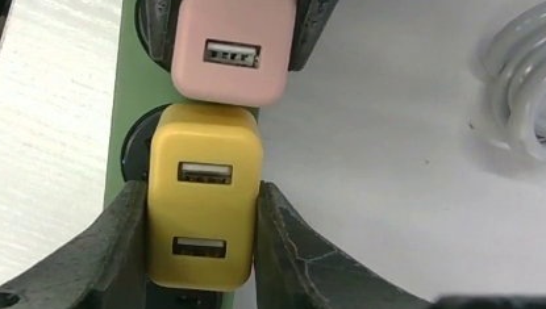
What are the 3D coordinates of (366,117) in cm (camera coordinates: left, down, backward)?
(-3.3, -1.4, -21.2)

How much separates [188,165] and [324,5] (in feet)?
0.150

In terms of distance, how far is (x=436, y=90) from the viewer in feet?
0.698

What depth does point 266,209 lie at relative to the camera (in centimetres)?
12.3

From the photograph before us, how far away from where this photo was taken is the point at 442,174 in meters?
0.219

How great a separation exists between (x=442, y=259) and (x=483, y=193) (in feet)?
0.095

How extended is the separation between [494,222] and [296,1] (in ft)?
0.459

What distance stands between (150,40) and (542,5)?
0.414ft

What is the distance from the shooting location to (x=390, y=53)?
208 millimetres

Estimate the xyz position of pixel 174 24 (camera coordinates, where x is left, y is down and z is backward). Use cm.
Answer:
(2.2, -2.9, -12.6)

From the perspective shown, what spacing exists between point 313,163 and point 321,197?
0.013 meters

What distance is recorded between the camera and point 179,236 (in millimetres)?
130

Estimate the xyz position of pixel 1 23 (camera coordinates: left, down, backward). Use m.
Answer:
(0.097, -0.047, -0.192)

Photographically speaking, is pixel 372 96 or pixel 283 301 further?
pixel 372 96

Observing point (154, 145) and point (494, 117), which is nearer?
point (154, 145)

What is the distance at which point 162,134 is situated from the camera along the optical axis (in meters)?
0.126

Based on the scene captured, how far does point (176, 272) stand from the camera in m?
0.133

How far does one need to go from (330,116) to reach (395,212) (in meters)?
0.044

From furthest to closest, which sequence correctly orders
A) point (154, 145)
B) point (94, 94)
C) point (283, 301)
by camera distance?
point (94, 94)
point (154, 145)
point (283, 301)

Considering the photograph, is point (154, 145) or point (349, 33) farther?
point (349, 33)

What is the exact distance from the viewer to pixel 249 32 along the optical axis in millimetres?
122

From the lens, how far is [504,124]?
205 mm

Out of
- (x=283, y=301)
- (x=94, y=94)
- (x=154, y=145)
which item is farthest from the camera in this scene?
(x=94, y=94)
